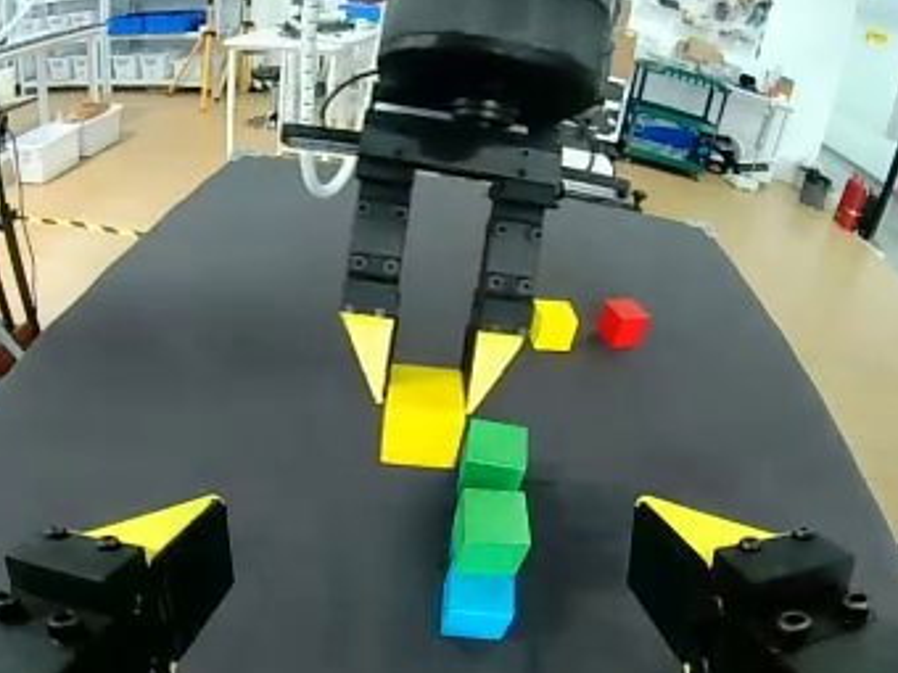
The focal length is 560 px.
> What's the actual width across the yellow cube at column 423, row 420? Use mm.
31 mm
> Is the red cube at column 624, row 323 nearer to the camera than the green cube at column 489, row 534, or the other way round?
The green cube
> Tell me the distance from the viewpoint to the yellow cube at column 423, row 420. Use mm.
215 mm
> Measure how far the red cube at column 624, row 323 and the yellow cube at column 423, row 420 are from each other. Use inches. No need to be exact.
11 in
